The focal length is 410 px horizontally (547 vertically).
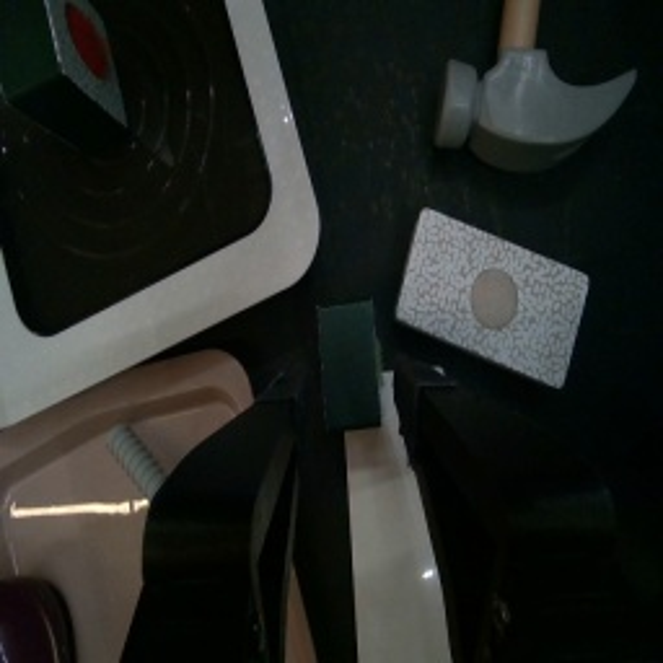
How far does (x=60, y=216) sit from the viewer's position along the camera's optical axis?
6.55 inches

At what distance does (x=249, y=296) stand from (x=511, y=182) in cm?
12.1

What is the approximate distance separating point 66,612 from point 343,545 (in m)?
0.131

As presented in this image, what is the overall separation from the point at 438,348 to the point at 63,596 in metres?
0.193

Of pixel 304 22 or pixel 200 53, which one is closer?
pixel 200 53

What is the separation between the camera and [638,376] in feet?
0.576

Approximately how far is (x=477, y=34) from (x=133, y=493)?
0.223 meters

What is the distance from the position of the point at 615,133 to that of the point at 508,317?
8.5cm

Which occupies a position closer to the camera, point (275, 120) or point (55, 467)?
point (275, 120)

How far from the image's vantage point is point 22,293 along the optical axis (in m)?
0.166

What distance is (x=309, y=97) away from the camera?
0.616 ft

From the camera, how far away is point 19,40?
124 millimetres

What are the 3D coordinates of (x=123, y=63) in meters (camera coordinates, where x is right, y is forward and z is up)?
(-0.086, 0.165, 0.082)

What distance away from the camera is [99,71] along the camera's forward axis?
145 millimetres

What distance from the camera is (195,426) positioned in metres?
0.185

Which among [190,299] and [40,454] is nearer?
[190,299]

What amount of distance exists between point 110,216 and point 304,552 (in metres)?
0.135

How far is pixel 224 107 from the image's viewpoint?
16.1 centimetres

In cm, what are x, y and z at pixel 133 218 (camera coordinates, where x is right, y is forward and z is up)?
(-8.1, 16.4, 3.4)

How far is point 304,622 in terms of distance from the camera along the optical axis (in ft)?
0.573

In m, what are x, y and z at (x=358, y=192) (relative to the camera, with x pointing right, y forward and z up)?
(0.011, 0.185, 0.047)
